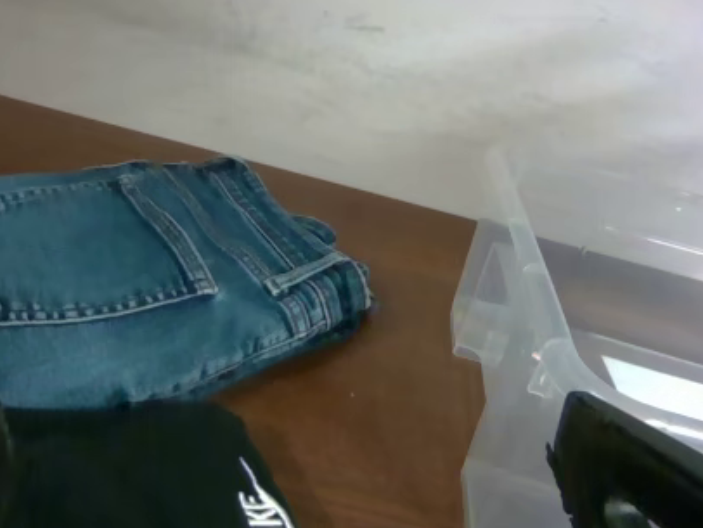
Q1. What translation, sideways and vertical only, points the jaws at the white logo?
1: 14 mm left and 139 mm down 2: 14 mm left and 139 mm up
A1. 1

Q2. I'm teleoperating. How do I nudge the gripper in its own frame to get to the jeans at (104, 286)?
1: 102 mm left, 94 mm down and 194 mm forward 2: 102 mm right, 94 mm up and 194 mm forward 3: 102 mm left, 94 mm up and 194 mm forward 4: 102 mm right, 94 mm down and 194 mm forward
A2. 1

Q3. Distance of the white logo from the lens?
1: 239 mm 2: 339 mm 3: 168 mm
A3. 1

